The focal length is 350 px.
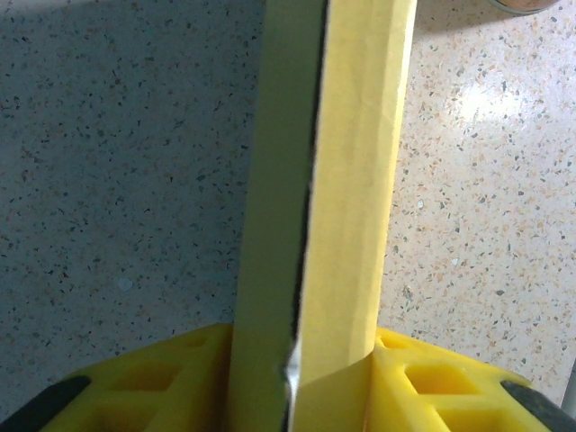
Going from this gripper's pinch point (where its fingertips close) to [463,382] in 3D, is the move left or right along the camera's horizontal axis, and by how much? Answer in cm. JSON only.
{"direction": "right", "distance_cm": 3.1}

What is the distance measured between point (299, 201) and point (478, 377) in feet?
0.150

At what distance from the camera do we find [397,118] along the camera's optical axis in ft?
0.217

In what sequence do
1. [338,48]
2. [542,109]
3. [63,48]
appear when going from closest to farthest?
[338,48], [63,48], [542,109]

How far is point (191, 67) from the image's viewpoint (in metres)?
0.189

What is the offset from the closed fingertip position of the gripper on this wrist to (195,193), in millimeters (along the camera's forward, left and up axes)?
(101, 52, 46)

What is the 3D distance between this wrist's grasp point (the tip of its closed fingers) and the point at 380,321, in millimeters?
131

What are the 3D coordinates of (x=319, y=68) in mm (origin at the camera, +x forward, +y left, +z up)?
(61, -5, 25)

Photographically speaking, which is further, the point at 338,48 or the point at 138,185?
the point at 138,185

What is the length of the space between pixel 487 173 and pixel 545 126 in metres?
0.046

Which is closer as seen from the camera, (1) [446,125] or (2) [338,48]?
(2) [338,48]

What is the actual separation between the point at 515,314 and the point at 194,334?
215 mm

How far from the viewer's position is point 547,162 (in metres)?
0.211

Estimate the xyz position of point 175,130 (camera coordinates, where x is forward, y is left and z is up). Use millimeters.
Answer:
(191, 62, 46)

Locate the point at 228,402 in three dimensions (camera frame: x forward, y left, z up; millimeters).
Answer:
(78, 13, -42)

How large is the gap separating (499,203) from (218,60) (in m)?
0.185

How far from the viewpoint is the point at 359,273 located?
2.63 inches

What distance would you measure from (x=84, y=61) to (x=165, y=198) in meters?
0.083

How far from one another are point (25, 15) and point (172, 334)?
18.6cm

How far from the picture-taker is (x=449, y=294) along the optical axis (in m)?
0.212

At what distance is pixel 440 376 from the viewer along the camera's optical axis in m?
0.069

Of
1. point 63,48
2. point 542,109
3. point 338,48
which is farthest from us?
point 542,109

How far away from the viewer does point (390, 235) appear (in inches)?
8.11

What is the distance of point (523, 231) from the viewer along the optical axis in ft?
0.699

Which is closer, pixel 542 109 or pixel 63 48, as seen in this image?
pixel 63 48

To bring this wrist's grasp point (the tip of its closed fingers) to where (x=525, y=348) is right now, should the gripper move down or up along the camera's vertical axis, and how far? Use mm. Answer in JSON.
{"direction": "down", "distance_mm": 50}

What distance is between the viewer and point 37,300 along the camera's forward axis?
0.625 feet
